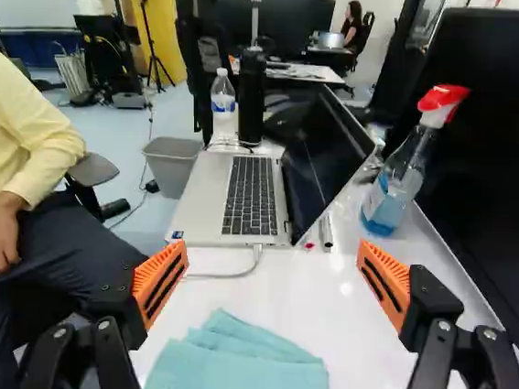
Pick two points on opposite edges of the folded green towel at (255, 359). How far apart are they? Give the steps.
True size ≈ 18.9 cm
Edges: (156, 359), (320, 359)
Size in the image = 320 - 156 = 164 px
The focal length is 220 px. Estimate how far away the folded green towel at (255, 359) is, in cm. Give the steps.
Distance from the camera = focal length · true size / size in the image = 220 · 18.9 / 164 = 25.4 cm
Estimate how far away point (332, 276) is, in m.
0.36
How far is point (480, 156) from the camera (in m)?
0.33
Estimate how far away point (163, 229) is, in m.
1.36
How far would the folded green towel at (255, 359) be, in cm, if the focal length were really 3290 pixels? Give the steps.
Distance from the camera = focal length · true size / size in the image = 3290 · 18.9 / 164 = 379.2 cm
